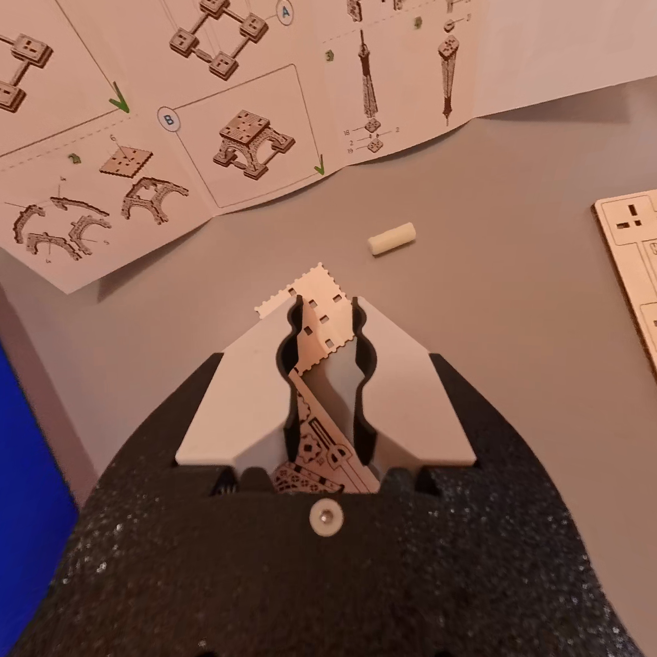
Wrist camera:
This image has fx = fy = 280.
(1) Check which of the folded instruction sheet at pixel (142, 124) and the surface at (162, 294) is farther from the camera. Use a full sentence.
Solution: Of the pair the folded instruction sheet at pixel (142, 124) and the surface at (162, 294), the one farther out is the surface at (162, 294).
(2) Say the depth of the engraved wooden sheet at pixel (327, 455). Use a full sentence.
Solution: By my estimate, the engraved wooden sheet at pixel (327, 455) is 14.3 cm from the camera.
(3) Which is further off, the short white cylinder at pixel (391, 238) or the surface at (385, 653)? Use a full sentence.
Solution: Depth comparison of the short white cylinder at pixel (391, 238) and the surface at (385, 653): the farther is the short white cylinder at pixel (391, 238).
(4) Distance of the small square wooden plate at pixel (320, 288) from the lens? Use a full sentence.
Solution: The photo places the small square wooden plate at pixel (320, 288) at a depth of 15.8 cm.
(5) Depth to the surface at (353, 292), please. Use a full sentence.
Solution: The camera sees the surface at (353, 292) at a depth of 15.7 cm.
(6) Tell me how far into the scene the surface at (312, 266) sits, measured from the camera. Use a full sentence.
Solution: In this image, the depth of the surface at (312, 266) is roughly 16.2 cm.
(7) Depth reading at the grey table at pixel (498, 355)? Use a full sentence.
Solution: From where the picture was taken, the grey table at pixel (498, 355) is about 14.6 cm away.
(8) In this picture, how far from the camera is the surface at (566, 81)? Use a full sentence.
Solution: The z-distance from the camera to the surface at (566, 81) is 14.8 cm.
